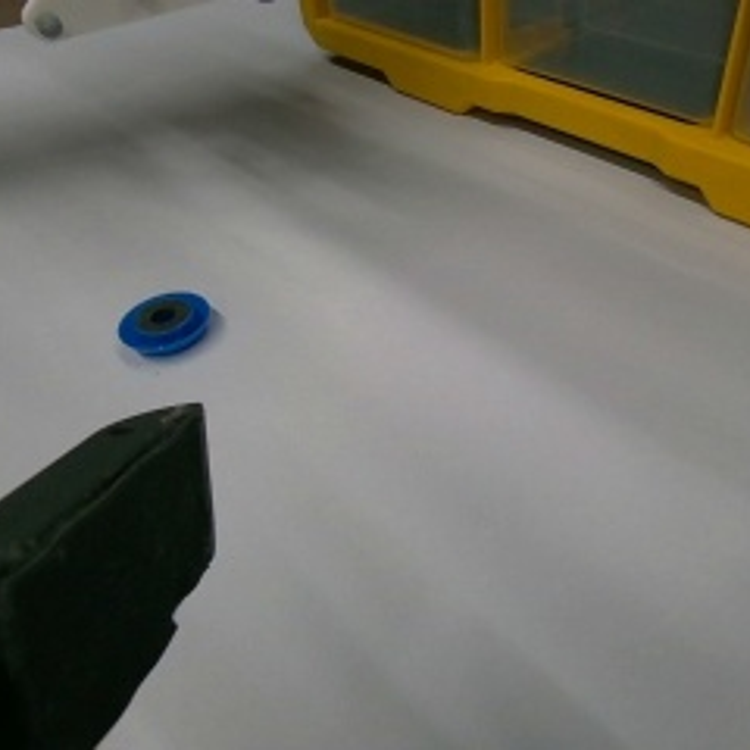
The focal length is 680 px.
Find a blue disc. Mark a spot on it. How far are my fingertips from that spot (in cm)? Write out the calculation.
Where the fingertips would meet: pixel (524, 426), depth ≈ 11.2 cm
Blue disc: pixel (167, 323), depth ≈ 22.3 cm
Forward = object depth - fingertip depth = 22.3 - 11.2 = 11.1 cm
Right of the fingertips ≈ -10.9 cm
Down from the fingertips ≈ -2.6 cm
Distance = √(forward² + right² + down²) = √(11.1² + (-10.9)² + (-2.6)²) = 15.8 cm
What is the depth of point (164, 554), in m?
0.079
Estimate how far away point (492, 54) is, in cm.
31.6
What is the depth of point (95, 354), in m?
0.221
